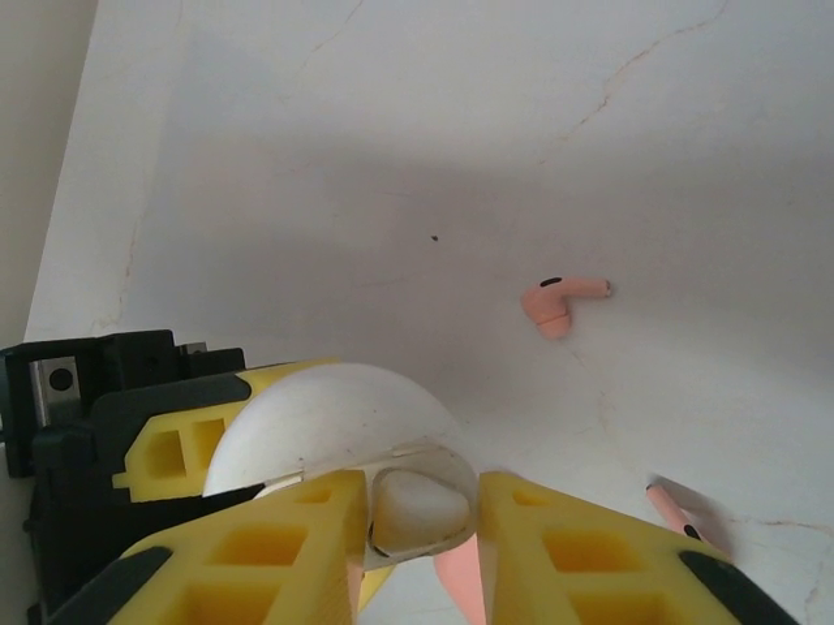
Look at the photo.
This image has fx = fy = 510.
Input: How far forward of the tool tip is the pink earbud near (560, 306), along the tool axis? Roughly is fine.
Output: 4 inches.
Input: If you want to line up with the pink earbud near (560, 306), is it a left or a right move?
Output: Right.
